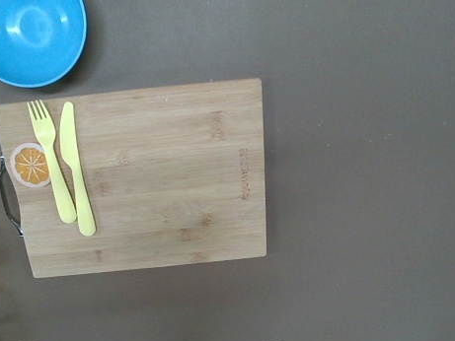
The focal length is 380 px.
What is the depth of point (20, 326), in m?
0.572
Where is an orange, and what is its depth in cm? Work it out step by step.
Pixel: (29, 165)
Endpoints: (23, 144), (34, 186)
Apparent span = √((34 - 23)² + (186 - 144)²) = 43 px
Actual span ≈ 5.4 cm
Distance = focal length × actual span / apparent span = 380 × 5.4 / 43 = 47.7 cm
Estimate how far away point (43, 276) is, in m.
0.532
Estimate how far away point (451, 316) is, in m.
0.583
